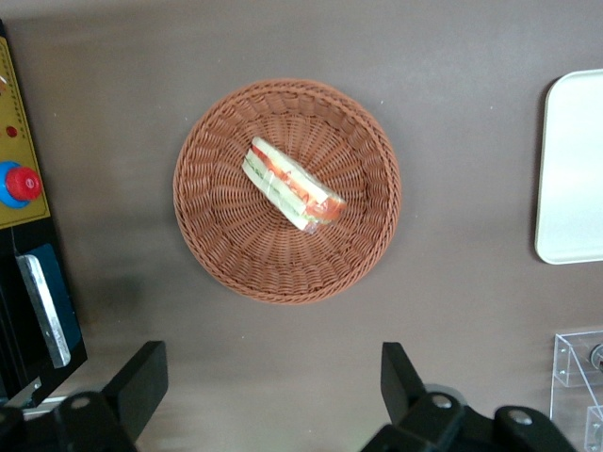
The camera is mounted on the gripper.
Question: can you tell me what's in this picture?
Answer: a top-down view of a grey surface with a wrapped sandwich in a round wicker basket, a white tray-like object and a clear plastic piece on the right, a black and yellow device with a red button on the left, and black gripper fingers at the bottom.

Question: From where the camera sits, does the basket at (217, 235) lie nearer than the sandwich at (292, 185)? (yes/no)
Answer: no

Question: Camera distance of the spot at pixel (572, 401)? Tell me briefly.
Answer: I'd say 0.611 meters.

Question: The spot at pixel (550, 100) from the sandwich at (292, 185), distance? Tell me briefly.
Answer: About 0.370 meters apart.

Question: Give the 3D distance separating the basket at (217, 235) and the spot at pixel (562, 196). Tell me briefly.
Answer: About 0.496 meters.

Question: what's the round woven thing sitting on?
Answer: a plain grey surface

